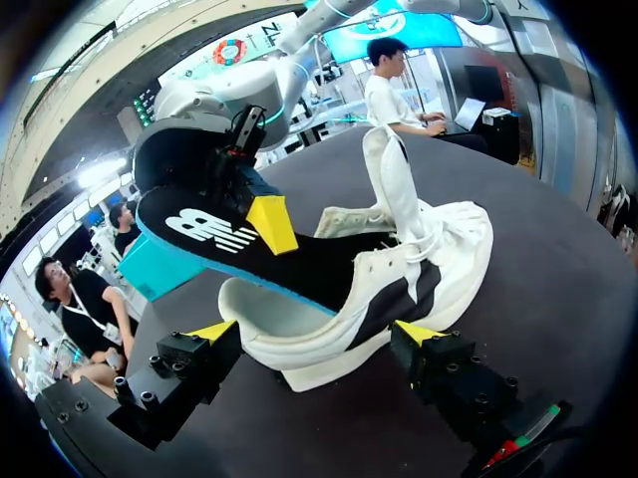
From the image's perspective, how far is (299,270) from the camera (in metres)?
0.13

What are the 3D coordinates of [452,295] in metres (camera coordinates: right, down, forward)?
(0.118, 0.045, 0.153)

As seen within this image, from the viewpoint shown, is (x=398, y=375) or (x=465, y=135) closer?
(x=398, y=375)

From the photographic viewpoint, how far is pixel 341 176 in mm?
515

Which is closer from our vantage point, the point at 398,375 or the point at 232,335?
the point at 232,335

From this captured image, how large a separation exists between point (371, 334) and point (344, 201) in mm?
313

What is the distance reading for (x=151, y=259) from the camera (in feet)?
1.21

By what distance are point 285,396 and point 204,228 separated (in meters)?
0.18

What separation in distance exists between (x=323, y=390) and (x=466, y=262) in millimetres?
179

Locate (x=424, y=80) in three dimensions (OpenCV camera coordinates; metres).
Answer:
(1.286, -1.963, 1.702)

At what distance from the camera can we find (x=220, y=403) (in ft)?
0.59

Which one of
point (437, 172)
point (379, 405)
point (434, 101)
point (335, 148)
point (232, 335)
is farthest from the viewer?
point (434, 101)

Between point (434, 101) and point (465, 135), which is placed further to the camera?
point (434, 101)

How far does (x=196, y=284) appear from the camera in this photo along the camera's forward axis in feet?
1.31

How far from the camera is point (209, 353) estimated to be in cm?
7.0

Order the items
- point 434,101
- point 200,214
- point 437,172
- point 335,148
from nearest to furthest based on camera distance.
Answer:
point 200,214
point 437,172
point 335,148
point 434,101

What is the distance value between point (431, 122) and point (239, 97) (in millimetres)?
1249

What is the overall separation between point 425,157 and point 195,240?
20.14 inches

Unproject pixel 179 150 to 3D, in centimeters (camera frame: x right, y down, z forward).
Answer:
(-11.1, -7.5, 13.2)

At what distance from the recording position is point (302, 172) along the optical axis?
65.8cm

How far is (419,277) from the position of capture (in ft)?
0.48

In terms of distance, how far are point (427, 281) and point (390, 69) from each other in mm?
1289

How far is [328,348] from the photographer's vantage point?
0.422ft
